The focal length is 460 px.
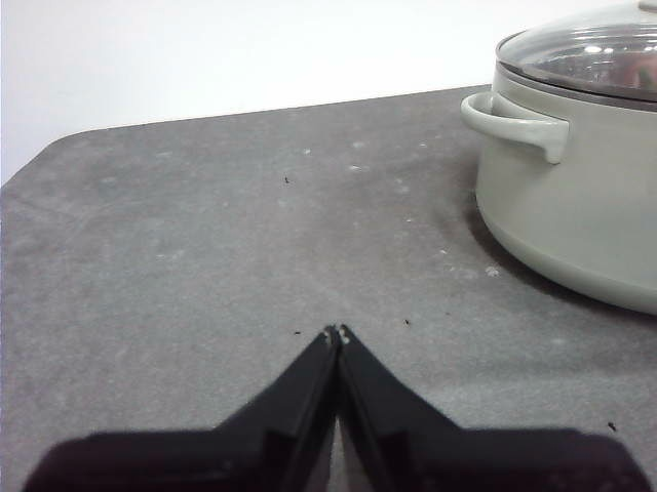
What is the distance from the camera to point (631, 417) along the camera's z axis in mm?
239

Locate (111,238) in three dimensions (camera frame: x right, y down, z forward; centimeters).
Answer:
(-21.3, -0.8, 44.3)

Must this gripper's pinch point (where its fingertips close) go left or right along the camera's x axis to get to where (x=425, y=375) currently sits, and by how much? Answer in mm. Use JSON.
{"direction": "right", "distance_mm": 53}

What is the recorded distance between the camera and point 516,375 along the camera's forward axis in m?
0.269

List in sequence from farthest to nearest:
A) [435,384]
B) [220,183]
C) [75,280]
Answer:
[220,183] > [75,280] > [435,384]

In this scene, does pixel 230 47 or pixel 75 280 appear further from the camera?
pixel 230 47

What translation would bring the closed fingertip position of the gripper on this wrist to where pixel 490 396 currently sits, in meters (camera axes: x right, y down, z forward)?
(0.085, 0.056, 0.126)

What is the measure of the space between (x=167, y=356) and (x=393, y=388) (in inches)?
9.82

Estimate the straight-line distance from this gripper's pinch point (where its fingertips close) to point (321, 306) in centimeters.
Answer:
20.4

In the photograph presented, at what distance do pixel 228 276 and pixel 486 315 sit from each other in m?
0.199

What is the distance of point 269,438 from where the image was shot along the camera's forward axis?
0.189ft

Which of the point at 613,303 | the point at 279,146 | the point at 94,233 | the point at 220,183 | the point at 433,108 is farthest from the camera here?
the point at 433,108

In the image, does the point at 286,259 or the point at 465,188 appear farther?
the point at 465,188

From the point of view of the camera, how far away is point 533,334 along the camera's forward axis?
0.966 ft

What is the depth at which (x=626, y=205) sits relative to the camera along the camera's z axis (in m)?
0.250

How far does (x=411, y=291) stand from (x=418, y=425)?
0.873 feet

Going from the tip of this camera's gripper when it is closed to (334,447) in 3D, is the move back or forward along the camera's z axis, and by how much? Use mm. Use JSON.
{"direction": "forward", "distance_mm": 107}

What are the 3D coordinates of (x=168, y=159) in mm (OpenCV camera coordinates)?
(-218, -114, 610)

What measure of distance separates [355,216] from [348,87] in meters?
0.407

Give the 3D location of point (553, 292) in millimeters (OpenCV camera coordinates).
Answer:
(152, 32, 326)

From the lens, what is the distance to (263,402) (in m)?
0.088

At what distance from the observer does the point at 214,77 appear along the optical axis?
735 millimetres

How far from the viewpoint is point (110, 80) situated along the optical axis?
2.352ft

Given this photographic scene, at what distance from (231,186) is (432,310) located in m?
0.293

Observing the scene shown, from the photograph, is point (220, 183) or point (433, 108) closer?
point (220, 183)

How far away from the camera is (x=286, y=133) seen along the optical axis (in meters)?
0.655

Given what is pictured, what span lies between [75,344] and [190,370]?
93mm
